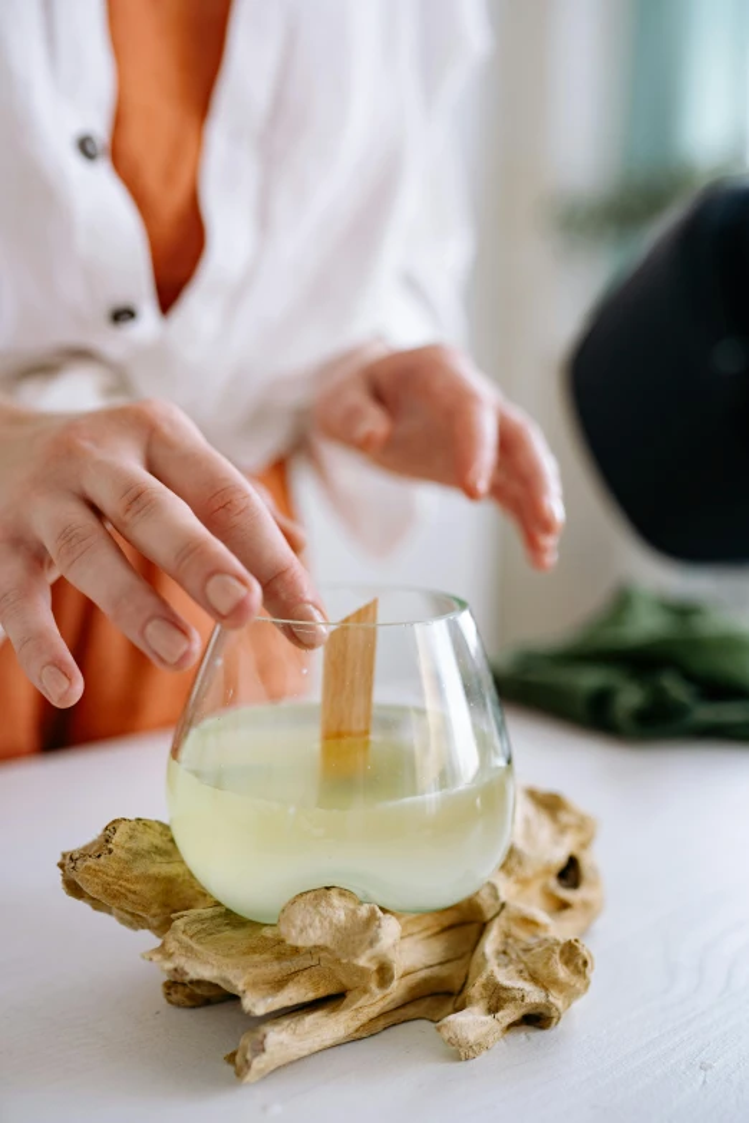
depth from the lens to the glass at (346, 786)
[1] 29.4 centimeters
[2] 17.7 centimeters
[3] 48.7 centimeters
[3] 48.7 centimeters
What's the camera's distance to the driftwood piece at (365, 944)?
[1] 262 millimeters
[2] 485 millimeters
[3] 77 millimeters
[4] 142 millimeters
[2] 485 millimeters
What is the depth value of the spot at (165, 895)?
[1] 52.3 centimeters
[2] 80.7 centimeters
[1] 52.3 centimeters
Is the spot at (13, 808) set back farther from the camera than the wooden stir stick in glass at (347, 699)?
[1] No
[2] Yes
[2] Yes
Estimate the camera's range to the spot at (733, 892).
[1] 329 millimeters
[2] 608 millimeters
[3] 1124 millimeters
[2] 608 millimeters
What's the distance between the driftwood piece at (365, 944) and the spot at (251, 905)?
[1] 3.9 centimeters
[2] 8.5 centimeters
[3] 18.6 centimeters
[1] 3.9 centimeters
